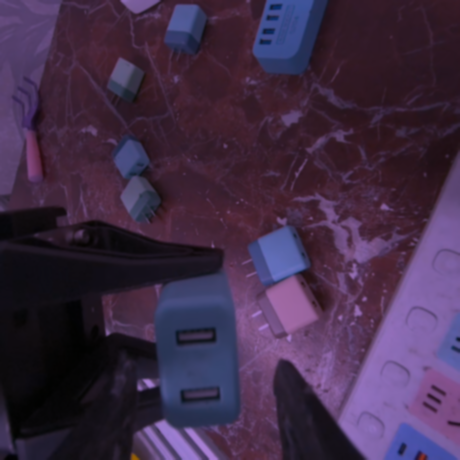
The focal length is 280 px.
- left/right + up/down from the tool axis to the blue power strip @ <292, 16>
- Right: 3.5 in, up: 4.8 in
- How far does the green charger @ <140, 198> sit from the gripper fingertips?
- 11.4 in
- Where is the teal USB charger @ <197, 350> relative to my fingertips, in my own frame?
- Left: 0.0 in, up: 0.5 in, back: 0.0 in
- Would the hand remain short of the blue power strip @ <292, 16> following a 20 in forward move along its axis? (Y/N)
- N
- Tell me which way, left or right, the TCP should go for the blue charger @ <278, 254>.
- Right
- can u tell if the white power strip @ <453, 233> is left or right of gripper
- Right
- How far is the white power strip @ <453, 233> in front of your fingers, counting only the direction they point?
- 4.0 in
